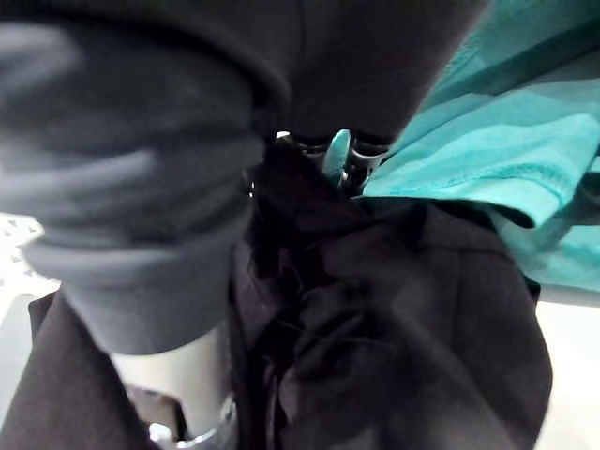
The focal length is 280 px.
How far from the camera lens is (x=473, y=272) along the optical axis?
134mm

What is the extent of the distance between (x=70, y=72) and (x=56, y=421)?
128 millimetres

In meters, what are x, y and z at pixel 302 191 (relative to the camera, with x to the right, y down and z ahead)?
(0.004, -0.022, 0.133)

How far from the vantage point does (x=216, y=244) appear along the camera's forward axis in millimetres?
61

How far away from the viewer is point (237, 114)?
48 millimetres

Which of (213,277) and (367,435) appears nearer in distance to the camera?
(213,277)

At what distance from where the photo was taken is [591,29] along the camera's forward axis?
5.29 inches

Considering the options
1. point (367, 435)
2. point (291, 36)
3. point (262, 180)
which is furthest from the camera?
point (262, 180)

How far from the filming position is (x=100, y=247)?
0.054 meters

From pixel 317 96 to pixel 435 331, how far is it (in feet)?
0.349

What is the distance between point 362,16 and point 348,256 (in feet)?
0.326

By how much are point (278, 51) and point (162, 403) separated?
0.274 ft

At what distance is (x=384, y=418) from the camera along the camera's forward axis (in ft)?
0.339

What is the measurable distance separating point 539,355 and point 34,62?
173mm

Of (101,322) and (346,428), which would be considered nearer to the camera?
(101,322)

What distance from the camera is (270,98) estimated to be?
0.052 m

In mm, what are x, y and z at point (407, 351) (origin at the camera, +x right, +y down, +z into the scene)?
(45, 45, 114)

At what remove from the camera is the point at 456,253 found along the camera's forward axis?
0.137m

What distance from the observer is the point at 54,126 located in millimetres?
41

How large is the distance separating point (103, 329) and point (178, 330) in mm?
16

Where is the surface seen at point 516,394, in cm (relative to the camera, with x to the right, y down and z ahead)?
(8.7, 6.1, 11.2)

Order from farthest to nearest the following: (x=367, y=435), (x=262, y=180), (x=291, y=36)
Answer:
(x=262, y=180), (x=367, y=435), (x=291, y=36)
